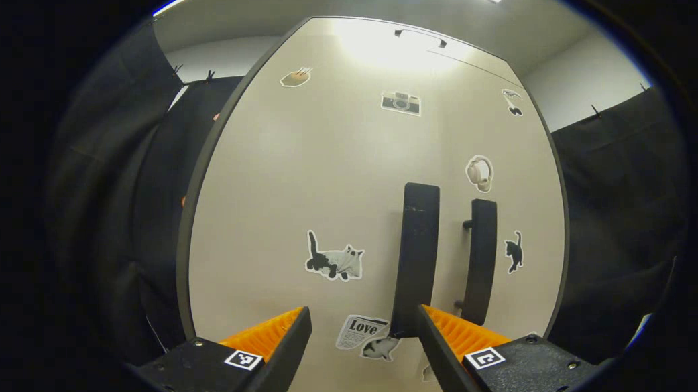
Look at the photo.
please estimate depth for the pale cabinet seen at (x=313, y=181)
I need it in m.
Looks like 0.225 meters.
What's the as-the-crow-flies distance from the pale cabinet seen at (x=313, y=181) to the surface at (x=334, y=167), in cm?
approx 2.9 centimeters
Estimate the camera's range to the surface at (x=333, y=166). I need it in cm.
I'd estimate 23.2 centimeters.
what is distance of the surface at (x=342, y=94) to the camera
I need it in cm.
I'd say 27.2 centimeters.
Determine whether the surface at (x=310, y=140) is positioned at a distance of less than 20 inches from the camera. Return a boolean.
true
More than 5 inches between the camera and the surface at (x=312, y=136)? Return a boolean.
true
